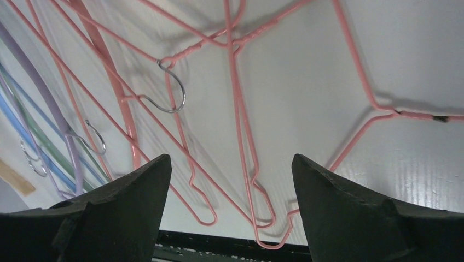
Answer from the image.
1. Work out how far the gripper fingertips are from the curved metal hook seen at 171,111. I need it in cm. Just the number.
14.7
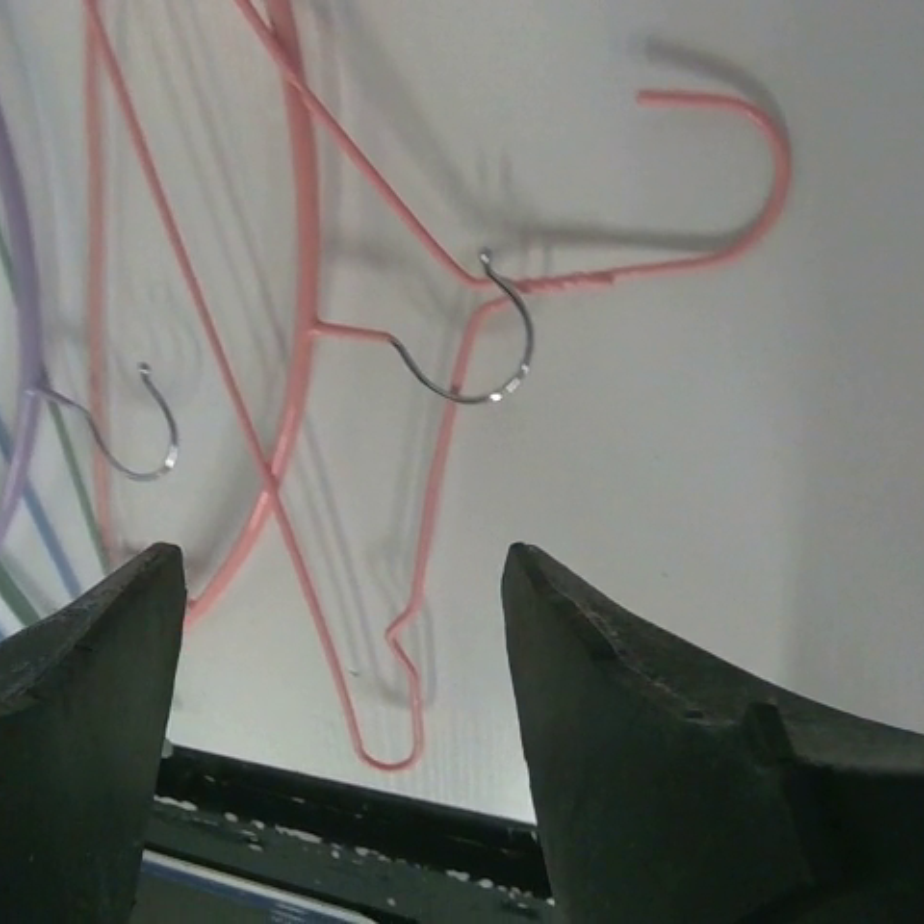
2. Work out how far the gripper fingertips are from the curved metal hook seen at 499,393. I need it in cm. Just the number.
18.1
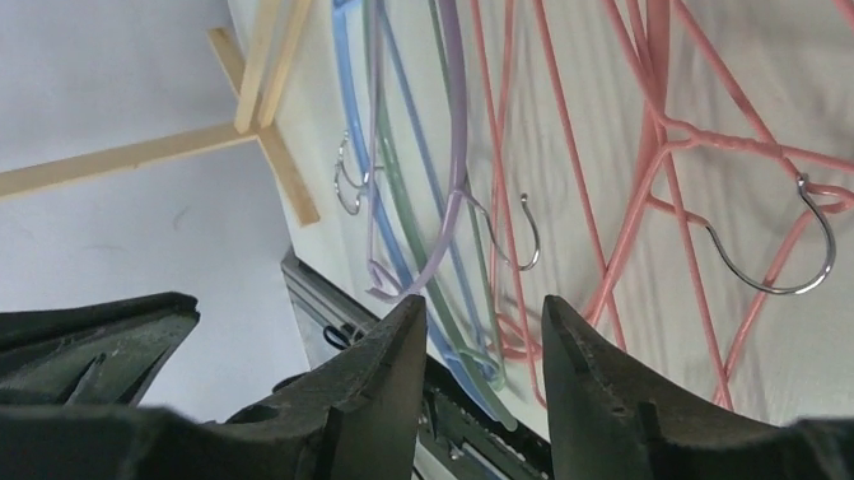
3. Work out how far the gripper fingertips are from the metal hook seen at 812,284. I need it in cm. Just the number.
16.0
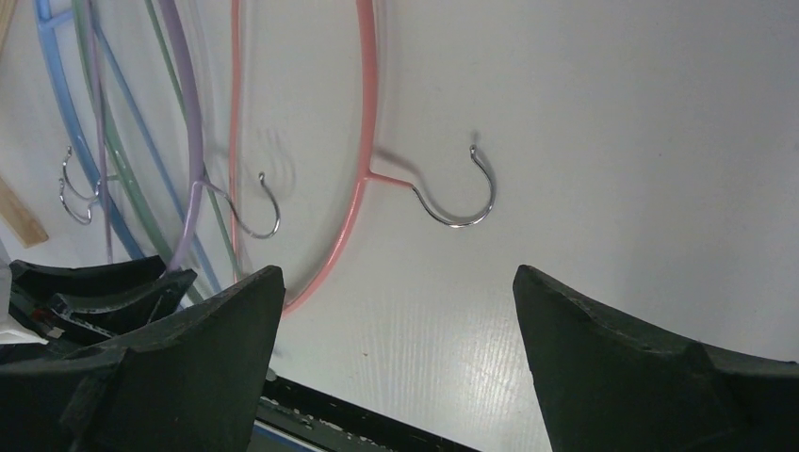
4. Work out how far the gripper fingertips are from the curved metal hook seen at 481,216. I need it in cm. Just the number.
11.9
